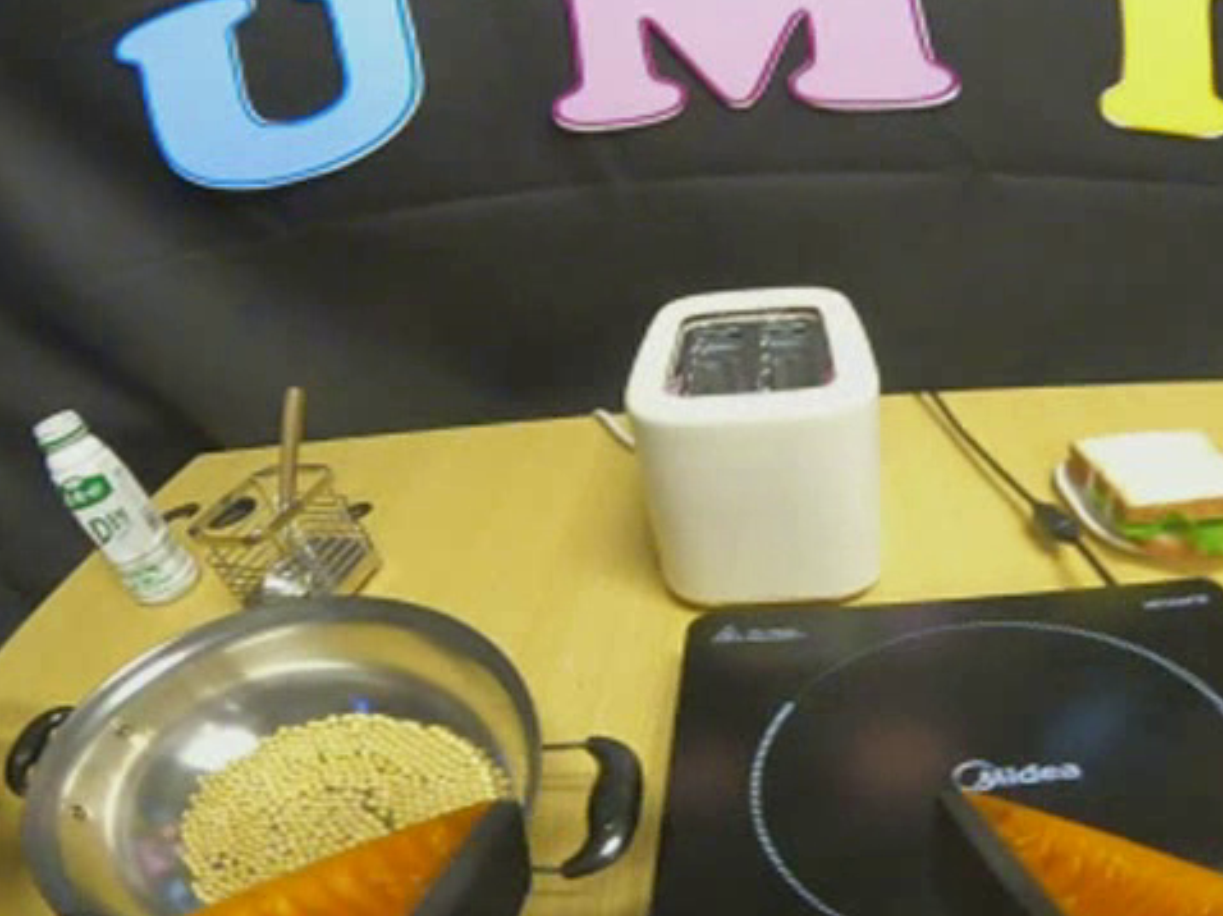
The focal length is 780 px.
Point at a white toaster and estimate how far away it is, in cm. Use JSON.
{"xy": [756, 438], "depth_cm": 35.4}
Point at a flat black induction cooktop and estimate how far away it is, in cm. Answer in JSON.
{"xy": [848, 848], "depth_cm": 25.0}
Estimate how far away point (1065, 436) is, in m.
0.565
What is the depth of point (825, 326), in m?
0.423
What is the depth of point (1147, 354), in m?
0.739
